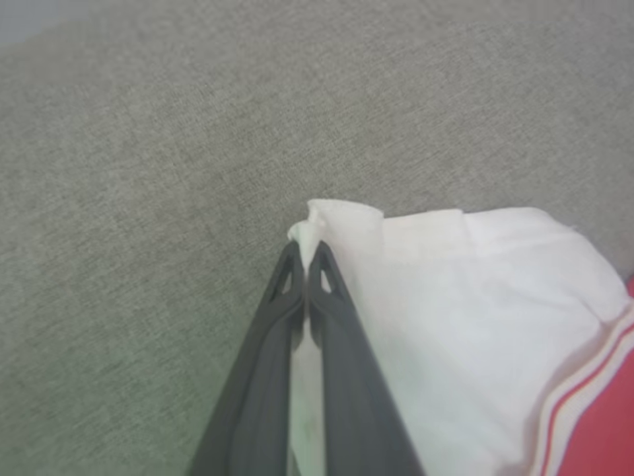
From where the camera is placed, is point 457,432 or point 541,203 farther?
point 541,203

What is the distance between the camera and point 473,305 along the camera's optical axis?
124 mm

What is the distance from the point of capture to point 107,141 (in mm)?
129

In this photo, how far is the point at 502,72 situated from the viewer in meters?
0.15

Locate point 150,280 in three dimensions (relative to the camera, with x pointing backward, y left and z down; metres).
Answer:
(-0.119, 0.060, 0.015)

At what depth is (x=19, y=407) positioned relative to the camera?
10.7 cm

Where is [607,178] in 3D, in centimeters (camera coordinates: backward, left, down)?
(-14.7, -13.8, -2.8)

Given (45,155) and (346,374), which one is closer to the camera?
(346,374)

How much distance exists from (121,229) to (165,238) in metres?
0.02

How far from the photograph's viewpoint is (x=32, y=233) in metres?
0.12

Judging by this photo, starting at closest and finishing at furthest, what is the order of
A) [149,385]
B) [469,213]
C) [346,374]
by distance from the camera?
[346,374] → [149,385] → [469,213]

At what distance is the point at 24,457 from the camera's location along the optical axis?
0.10 m

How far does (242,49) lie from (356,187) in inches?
3.24

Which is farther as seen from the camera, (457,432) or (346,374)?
(457,432)

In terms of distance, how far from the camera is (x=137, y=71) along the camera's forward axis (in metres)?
0.14

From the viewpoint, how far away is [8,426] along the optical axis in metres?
0.11

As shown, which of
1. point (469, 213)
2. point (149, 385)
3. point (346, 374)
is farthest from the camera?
point (469, 213)

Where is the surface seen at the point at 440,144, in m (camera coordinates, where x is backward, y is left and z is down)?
(-0.140, -0.054, -0.041)

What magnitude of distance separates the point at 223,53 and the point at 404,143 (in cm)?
9.0

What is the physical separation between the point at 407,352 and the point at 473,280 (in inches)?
1.51

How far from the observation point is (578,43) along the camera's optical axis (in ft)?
0.53

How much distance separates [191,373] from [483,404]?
10.5cm

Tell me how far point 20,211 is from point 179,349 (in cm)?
8.2
